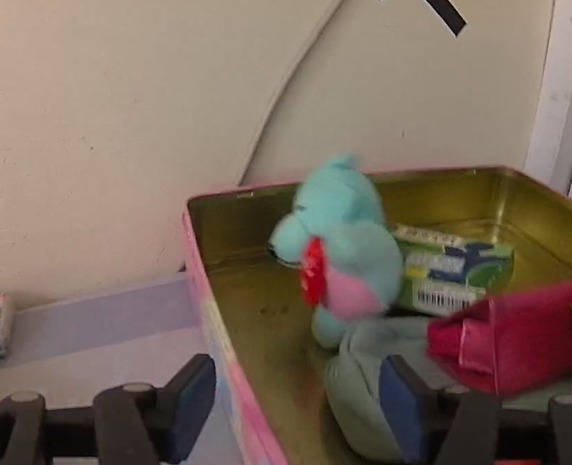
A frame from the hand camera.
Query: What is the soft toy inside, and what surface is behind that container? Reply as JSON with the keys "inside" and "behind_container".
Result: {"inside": "open container with a pink rim", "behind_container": "pale wall"}
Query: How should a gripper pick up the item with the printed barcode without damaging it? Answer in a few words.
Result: Grip its sides gently, without crushing it.
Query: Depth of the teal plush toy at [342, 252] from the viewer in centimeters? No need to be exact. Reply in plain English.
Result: I'd say 28 cm.
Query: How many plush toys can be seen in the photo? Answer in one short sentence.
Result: There is one plush toy.
